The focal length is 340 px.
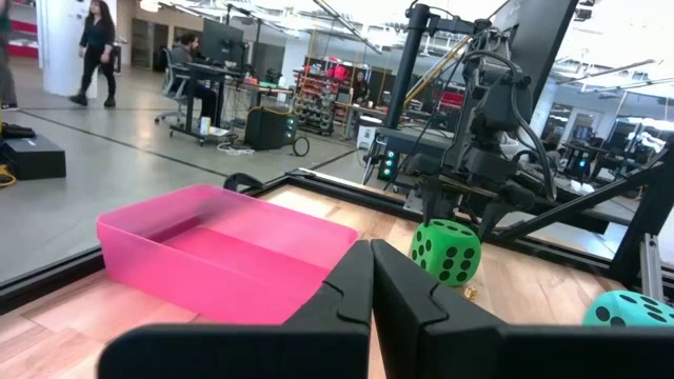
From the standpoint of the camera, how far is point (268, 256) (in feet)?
1.58

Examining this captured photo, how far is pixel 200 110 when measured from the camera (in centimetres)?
465.3

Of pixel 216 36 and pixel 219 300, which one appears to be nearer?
pixel 219 300

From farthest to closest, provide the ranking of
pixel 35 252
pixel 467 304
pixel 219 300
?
pixel 35 252
pixel 219 300
pixel 467 304

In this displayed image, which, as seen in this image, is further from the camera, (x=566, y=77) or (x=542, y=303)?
(x=566, y=77)

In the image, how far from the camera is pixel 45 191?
7.971ft

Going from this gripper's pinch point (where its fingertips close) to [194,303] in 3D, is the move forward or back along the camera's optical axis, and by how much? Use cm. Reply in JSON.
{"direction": "forward", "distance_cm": 23.7}

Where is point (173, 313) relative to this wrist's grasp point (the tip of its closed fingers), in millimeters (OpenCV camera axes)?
(-177, 101, 230)

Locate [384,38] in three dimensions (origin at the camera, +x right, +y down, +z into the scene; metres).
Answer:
(0.633, -2.174, 4.785)

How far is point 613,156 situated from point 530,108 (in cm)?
475.0

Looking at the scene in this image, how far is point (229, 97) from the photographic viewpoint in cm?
492.8

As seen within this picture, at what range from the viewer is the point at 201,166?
11.528ft

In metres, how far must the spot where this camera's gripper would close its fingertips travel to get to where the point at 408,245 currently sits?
0.53

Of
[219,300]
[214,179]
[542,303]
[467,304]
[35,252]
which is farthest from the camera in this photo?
[214,179]

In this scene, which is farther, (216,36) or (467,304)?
(216,36)

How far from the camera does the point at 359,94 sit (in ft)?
16.18

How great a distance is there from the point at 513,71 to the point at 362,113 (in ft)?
15.29

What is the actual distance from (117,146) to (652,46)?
20.624 ft

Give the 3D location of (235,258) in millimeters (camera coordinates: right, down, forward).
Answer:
(-140, 88, 458)

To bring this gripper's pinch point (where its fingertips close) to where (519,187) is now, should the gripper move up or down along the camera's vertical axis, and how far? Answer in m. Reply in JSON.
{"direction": "up", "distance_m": 0.026}

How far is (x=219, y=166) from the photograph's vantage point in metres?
3.60

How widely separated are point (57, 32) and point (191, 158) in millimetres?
2679

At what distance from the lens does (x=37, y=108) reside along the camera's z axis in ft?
13.48

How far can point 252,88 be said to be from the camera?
175.24 inches

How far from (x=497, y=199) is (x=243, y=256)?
1.219 feet

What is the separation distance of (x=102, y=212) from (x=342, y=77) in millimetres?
3555

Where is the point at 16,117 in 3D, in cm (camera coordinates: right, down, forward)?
(-359.4, -83.9, 375.3)
